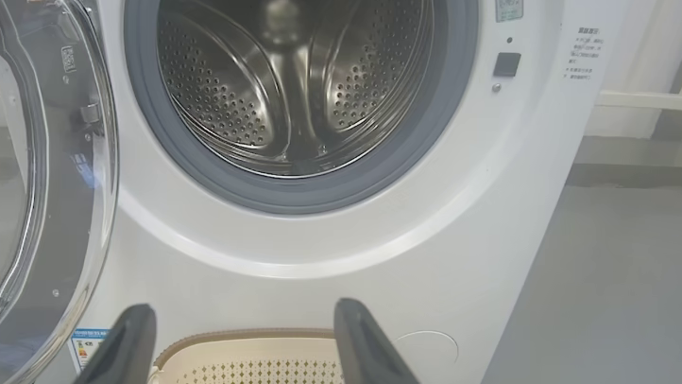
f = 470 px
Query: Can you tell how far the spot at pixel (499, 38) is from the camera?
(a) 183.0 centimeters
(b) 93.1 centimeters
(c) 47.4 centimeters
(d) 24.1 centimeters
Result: c
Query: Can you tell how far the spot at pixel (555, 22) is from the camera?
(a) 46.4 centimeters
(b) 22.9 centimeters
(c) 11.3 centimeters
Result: a
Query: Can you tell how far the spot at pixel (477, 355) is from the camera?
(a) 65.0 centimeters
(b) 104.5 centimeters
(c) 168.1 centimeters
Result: a
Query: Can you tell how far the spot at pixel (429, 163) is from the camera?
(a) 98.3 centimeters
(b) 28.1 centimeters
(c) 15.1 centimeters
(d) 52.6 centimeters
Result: d
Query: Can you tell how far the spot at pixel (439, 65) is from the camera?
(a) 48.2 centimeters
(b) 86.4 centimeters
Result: a
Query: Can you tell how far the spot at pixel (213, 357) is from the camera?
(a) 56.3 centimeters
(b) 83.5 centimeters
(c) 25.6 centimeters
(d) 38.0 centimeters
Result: a
